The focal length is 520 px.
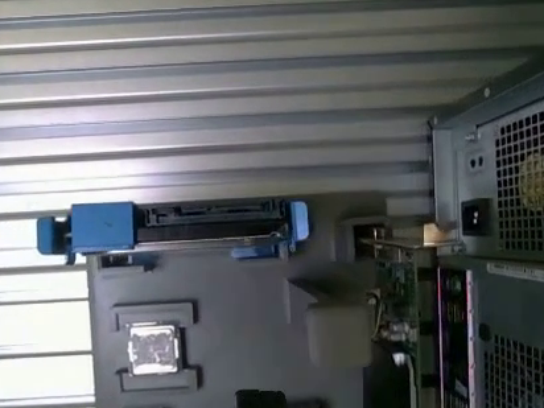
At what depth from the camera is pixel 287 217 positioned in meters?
0.224

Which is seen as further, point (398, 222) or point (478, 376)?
point (398, 222)

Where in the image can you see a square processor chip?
[153, 350]

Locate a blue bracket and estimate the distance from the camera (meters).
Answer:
[184, 225], 0.222 meters

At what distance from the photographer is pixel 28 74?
37.0cm

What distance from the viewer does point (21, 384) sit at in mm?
353

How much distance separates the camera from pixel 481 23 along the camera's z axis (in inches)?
15.96

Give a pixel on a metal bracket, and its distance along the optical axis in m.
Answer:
[411,242], 0.279 m

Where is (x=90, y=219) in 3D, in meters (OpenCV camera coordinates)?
(-0.076, 0.007, 0.213)

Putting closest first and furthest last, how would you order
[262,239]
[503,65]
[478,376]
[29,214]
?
[262,239]
[478,376]
[29,214]
[503,65]

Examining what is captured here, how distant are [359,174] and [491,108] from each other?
0.099 meters

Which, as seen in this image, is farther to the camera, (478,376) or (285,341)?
(285,341)

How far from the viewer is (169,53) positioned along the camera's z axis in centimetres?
38.1

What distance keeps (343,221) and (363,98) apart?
0.098m

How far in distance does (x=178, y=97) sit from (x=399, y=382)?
0.794 feet

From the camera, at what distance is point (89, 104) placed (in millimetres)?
373

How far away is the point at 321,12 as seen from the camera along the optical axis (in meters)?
0.394

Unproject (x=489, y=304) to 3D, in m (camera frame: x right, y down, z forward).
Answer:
(0.126, 0.059, 0.312)

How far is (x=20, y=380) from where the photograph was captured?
353mm

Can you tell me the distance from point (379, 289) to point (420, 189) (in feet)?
0.292
